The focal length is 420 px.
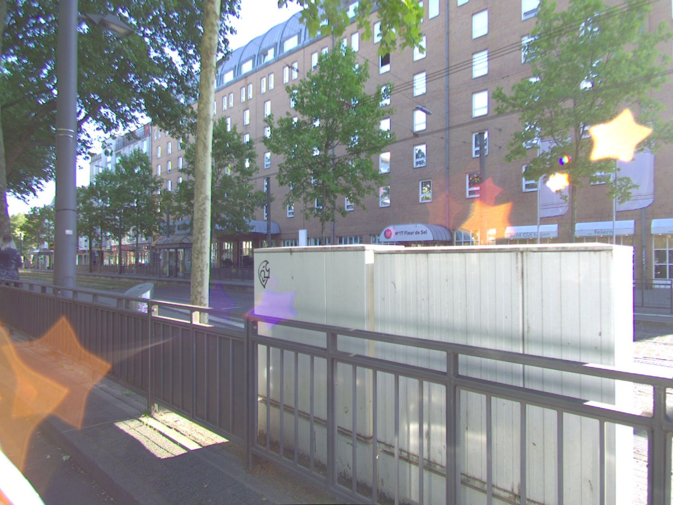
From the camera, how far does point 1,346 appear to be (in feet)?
21.4

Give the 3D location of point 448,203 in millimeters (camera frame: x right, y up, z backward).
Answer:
(8207, 3464, -31003)

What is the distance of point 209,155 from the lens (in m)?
4.20

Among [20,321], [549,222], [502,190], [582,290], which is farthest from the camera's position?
[502,190]

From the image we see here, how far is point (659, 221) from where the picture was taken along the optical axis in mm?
22817

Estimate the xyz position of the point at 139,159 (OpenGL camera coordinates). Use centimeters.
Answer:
(-1873, 854, -3946)

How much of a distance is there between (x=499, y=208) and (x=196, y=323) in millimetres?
24064

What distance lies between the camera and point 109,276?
38.1 metres

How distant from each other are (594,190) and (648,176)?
5.52 metres

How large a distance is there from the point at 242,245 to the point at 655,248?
3833cm

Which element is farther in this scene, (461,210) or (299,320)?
(461,210)

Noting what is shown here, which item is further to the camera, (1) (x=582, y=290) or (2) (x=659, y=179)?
(2) (x=659, y=179)

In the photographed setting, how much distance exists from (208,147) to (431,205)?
2926cm

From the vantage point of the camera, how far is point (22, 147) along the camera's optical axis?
19.1 metres

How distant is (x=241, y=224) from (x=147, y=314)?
2356 cm

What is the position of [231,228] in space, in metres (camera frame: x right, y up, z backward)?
(-8.07, 1.79, -32.07)

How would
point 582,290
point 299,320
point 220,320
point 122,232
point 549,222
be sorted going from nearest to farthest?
point 220,320 < point 299,320 < point 582,290 < point 549,222 < point 122,232

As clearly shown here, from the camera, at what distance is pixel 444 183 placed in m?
31.3

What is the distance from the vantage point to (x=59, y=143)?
5941 mm

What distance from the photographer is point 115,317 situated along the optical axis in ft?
32.6

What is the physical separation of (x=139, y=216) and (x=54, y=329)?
36.1m

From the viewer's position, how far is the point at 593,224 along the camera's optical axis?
81.2ft
